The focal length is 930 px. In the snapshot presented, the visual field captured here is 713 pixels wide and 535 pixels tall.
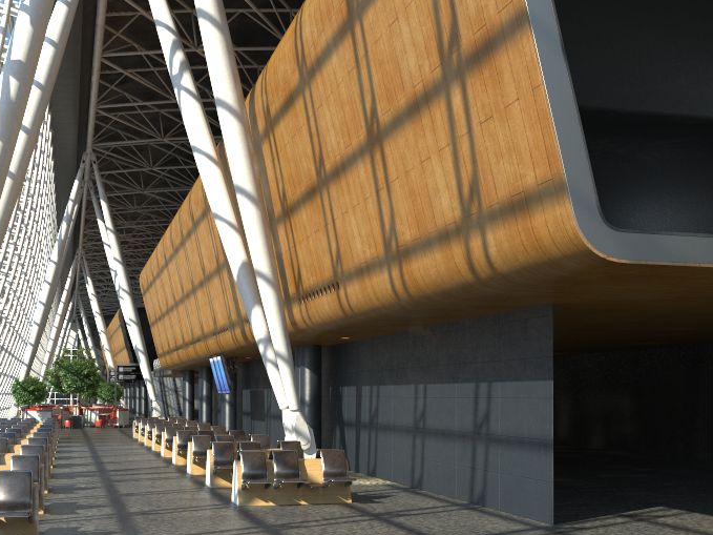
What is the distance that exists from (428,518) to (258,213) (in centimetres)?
801

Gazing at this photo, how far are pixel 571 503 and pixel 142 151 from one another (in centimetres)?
4930

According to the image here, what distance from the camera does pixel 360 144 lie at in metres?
13.7

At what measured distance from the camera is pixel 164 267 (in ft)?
121

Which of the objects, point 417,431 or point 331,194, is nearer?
point 331,194

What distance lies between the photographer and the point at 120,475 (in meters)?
19.8

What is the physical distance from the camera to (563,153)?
9008 millimetres

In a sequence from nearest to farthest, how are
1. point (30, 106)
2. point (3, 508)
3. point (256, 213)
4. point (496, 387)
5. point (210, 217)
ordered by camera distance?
point (3, 508), point (496, 387), point (256, 213), point (30, 106), point (210, 217)

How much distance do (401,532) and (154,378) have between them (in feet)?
172

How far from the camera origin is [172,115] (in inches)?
2073

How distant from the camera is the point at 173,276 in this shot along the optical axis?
1373 inches

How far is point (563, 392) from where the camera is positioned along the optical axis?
1295 inches

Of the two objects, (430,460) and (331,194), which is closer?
(331,194)

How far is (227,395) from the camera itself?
3424 centimetres

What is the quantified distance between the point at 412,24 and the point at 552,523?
6.73 metres

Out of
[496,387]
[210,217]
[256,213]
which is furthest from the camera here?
[210,217]

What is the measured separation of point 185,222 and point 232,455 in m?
13.5

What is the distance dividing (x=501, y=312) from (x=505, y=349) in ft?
1.87

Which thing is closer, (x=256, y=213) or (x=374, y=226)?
(x=374, y=226)

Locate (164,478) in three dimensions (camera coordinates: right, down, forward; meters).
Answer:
(-4.07, 4.45, 19.07)

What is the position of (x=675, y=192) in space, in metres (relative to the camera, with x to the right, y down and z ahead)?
(6.31, -1.43, 19.01)

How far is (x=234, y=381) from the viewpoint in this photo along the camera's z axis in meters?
34.4

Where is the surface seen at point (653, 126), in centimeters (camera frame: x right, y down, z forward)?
(531, -248, 1735)
